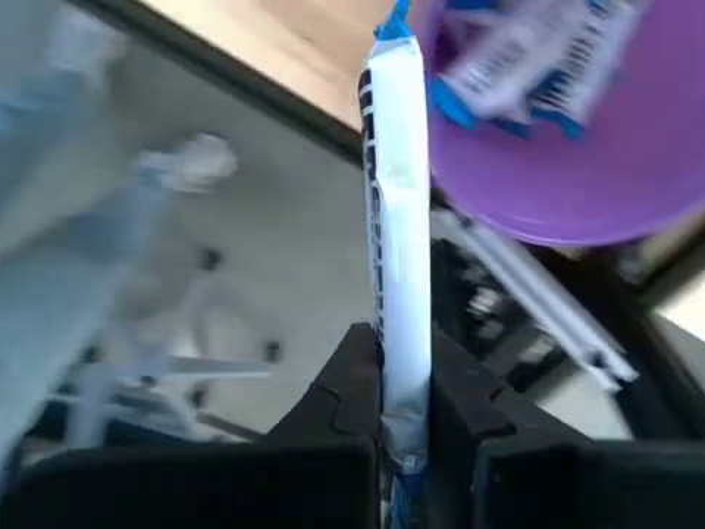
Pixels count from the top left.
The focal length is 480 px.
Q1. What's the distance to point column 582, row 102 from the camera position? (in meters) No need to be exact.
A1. Approx. 0.24 meters.

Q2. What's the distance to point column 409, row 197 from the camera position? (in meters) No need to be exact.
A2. Approx. 0.08 meters.

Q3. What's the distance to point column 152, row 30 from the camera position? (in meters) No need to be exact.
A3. Approx. 0.28 meters.

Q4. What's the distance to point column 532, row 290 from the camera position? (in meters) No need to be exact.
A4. Approx. 0.30 meters.

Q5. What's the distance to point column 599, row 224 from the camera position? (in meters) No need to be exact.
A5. Approx. 0.21 meters.

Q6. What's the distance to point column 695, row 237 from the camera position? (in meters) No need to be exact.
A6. Approx. 0.33 meters.

